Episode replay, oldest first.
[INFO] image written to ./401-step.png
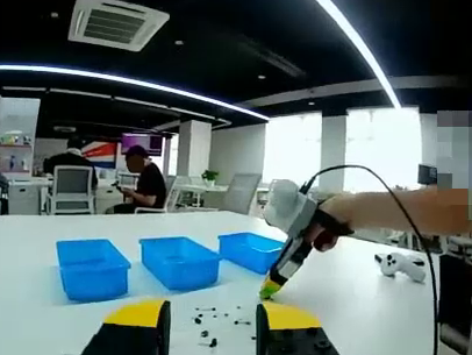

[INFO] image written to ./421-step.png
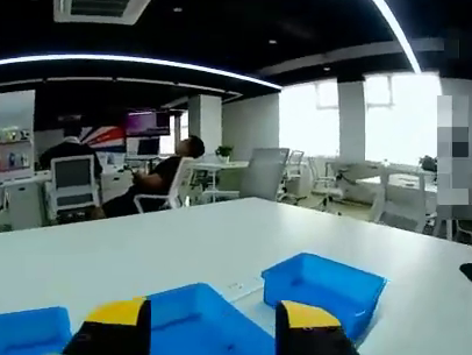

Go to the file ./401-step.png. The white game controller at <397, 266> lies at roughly 0.5m from the camera.
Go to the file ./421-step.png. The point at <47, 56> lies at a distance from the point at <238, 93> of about 3.8m.
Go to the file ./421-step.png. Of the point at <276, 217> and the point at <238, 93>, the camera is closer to the point at <276, 217>.
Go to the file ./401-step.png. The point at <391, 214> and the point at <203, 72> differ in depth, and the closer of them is the point at <391, 214>.
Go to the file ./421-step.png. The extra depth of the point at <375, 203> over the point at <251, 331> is 1.7m.
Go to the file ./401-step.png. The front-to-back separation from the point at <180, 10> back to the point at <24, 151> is 0.6m.
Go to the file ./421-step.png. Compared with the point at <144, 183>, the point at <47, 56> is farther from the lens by 0.5m.
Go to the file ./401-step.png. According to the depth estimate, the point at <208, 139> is 5.2m from the camera.
